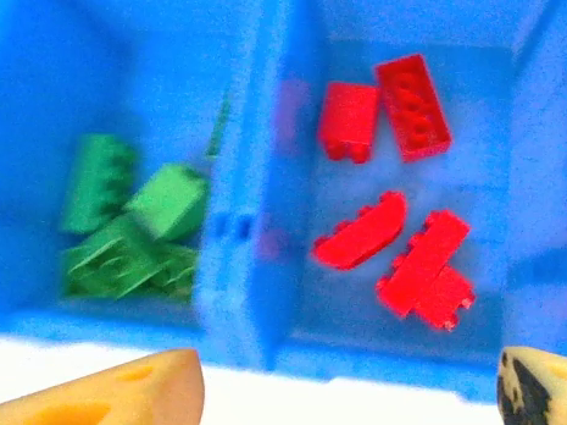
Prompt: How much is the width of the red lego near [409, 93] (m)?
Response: 0.032 metres.

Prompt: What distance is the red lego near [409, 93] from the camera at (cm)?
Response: 30.6 centimetres.

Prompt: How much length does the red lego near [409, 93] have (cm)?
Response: 6.5 centimetres.

